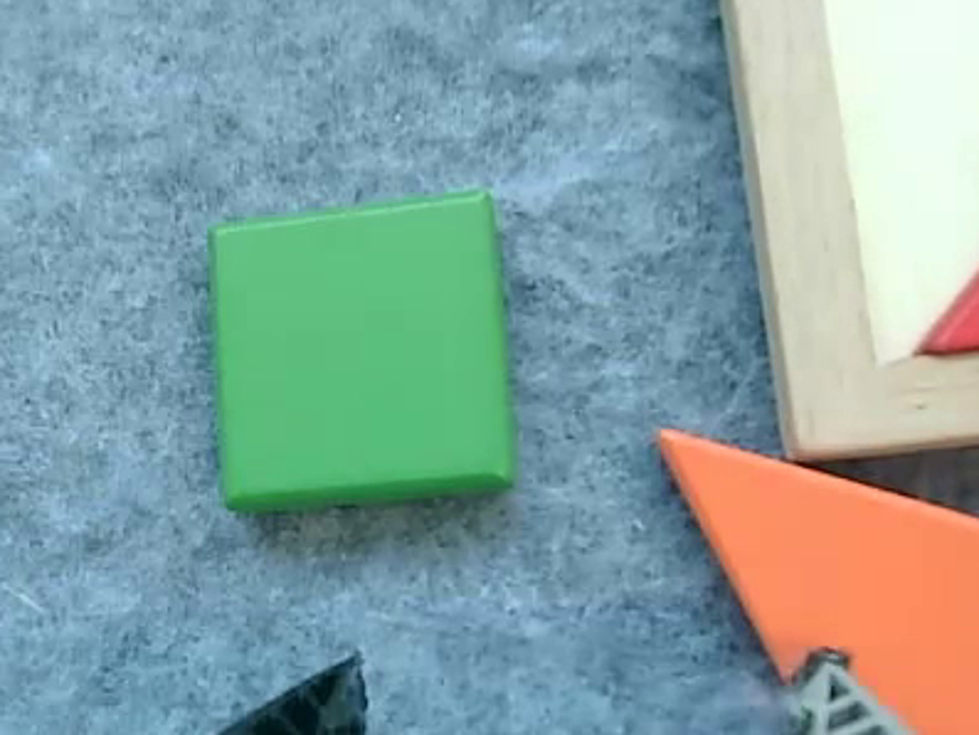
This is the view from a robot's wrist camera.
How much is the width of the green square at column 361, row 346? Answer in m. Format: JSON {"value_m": 0.034}
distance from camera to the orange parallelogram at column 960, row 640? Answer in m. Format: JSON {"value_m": 0.117}
